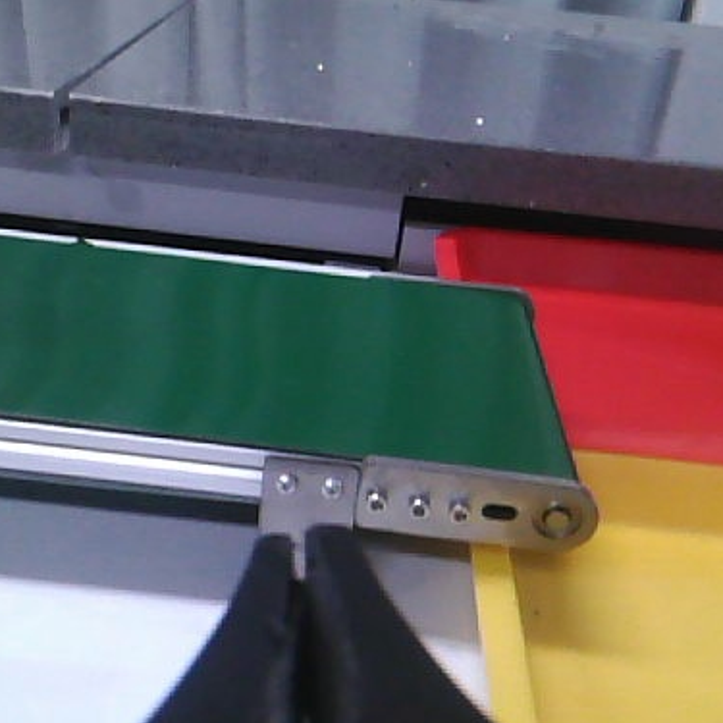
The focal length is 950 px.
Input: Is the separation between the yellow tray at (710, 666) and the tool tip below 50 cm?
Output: yes
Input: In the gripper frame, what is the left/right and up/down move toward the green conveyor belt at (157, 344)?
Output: The alignment correction needed for the green conveyor belt at (157, 344) in the gripper's frame is 6.0 cm left and 6.2 cm down.
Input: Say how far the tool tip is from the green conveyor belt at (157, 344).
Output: The Euclidean distance from the gripper fingertips to the green conveyor belt at (157, 344) is 27.3 cm.
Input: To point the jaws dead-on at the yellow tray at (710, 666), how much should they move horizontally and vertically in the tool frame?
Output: The alignment correction needed for the yellow tray at (710, 666) in the gripper frame is 14.4 cm right and 15.6 cm down.
